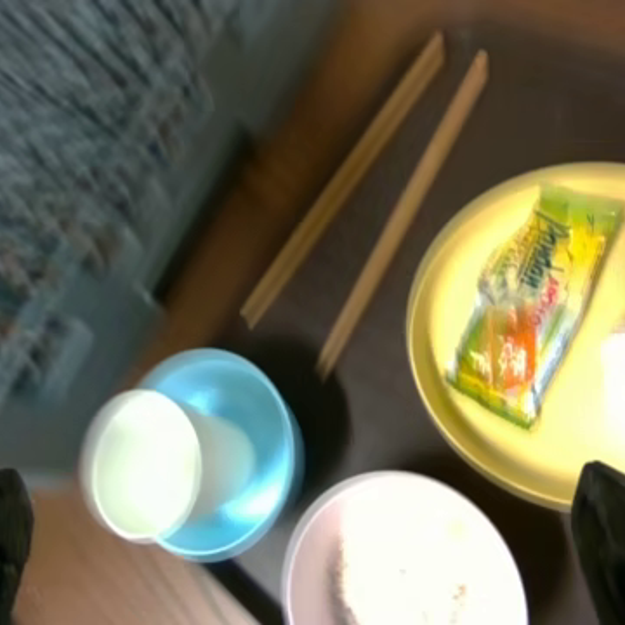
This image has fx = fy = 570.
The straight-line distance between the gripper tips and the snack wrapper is 27.9 cm.
